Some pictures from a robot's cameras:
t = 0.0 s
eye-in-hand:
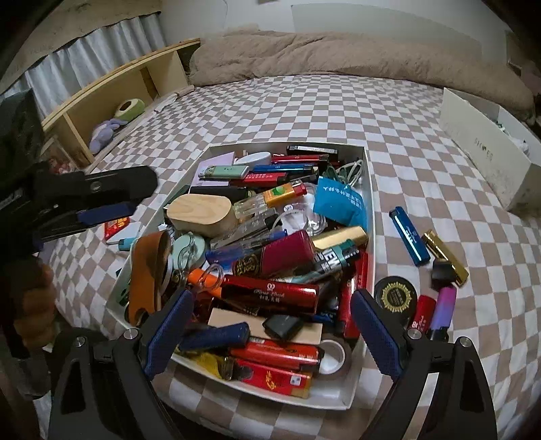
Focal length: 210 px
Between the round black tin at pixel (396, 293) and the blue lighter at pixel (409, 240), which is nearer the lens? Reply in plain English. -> The blue lighter at pixel (409, 240) and the round black tin at pixel (396, 293) differ in depth, and the closer of them is the round black tin.
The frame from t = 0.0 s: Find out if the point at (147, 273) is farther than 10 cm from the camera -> yes
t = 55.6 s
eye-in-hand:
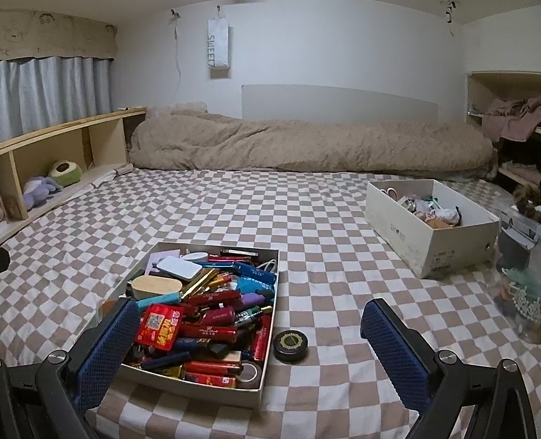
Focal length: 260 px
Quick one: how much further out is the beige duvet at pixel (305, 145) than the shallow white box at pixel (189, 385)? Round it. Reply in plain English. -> With the shallow white box at pixel (189, 385) set to zero depth, the beige duvet at pixel (305, 145) sits at 82 cm.
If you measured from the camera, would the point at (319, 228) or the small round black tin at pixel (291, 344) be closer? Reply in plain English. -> Depth-wise, of the point at (319, 228) and the small round black tin at pixel (291, 344), the nearer is the small round black tin at pixel (291, 344).
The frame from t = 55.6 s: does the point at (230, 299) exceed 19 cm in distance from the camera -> yes
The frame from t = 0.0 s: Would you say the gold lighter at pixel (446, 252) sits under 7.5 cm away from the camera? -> no
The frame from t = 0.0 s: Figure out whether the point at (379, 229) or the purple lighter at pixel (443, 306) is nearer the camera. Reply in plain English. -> Of the two, the purple lighter at pixel (443, 306) and the point at (379, 229), the one nearest the camera is the purple lighter at pixel (443, 306).
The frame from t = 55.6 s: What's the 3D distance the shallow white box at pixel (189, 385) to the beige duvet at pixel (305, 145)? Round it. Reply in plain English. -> The distance from the shallow white box at pixel (189, 385) to the beige duvet at pixel (305, 145) is 97 cm.
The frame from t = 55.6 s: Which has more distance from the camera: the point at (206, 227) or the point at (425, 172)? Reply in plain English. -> Comparing how far the point at (425, 172) and the point at (206, 227) are from the camera, the farther is the point at (425, 172).
